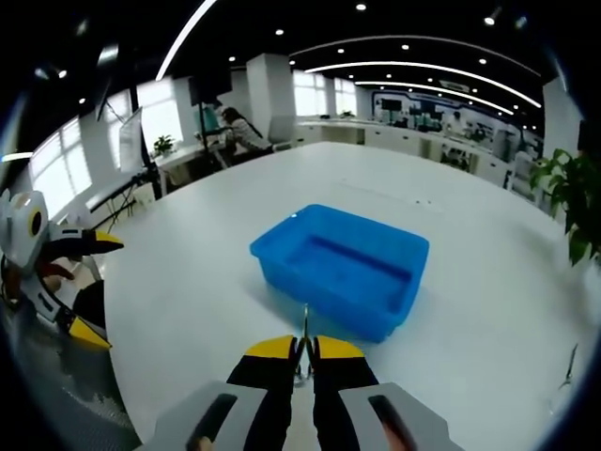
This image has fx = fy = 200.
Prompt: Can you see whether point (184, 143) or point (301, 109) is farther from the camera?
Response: point (301, 109)

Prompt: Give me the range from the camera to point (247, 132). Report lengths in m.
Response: 1.92 metres

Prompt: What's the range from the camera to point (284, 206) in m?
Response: 0.39 metres

